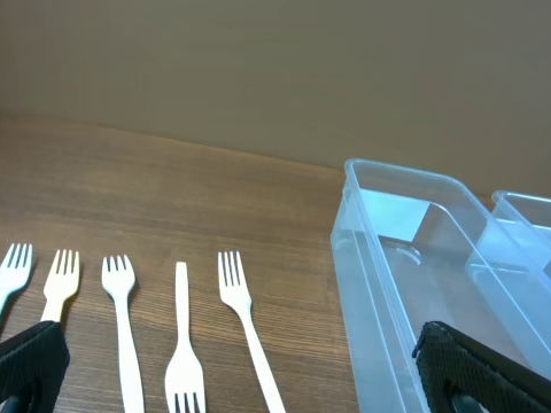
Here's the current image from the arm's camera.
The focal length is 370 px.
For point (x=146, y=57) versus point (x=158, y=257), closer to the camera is point (x=158, y=257).
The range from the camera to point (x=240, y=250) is 39.9 centimeters.
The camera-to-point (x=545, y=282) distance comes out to 30.6 centimeters.
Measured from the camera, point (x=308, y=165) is 62.6 centimeters away.
